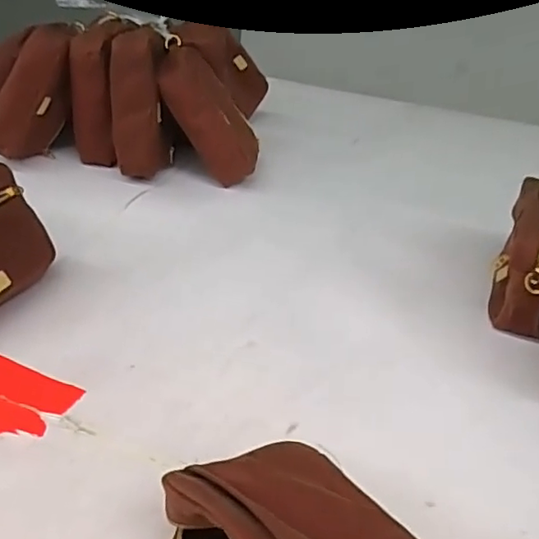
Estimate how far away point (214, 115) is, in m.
0.812
